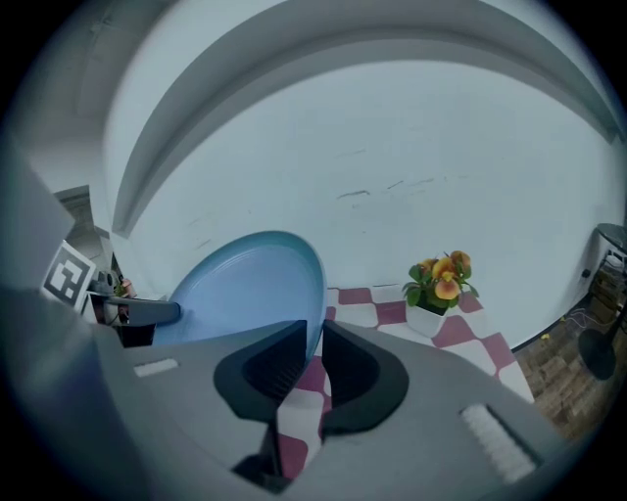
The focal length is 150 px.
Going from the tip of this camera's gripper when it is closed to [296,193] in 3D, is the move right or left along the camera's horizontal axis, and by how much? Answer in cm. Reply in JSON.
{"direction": "left", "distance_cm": 4.4}

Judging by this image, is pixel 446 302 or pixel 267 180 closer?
pixel 446 302

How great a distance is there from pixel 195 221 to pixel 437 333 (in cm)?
81.4

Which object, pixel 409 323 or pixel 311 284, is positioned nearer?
pixel 311 284

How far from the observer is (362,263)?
1.270 feet

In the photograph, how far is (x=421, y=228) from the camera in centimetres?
31.9

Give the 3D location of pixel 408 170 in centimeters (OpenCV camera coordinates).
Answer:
(21.5, -17.8, 28.8)

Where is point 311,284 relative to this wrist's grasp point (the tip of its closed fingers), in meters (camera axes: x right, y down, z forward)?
(0.002, -0.016, 0.039)

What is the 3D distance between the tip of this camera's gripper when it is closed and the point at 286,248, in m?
0.097

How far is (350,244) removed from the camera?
0.380m

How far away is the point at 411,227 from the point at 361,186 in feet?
0.530

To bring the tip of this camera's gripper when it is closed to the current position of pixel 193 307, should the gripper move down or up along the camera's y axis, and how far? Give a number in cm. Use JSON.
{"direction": "down", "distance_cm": 3.1}

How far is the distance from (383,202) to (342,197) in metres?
0.100

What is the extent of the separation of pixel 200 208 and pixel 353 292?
62.1 centimetres

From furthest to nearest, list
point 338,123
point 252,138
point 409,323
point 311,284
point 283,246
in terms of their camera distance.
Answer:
point 252,138, point 338,123, point 409,323, point 283,246, point 311,284

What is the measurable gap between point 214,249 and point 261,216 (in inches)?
11.19

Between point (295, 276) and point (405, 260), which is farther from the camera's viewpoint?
point (405, 260)

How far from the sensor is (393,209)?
0.325m

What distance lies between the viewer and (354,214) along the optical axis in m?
0.354

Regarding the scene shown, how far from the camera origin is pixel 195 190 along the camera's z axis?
18.05 inches

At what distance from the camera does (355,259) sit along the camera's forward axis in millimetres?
389

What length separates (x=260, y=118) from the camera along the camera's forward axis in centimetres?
32.2

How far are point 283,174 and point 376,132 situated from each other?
254 millimetres

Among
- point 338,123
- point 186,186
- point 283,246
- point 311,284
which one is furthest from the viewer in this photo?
point 186,186

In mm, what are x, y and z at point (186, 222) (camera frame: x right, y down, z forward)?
(-574, -110, 529)

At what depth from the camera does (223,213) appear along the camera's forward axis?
1.500ft

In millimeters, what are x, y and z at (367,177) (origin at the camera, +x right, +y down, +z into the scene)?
(123, -165, 318)
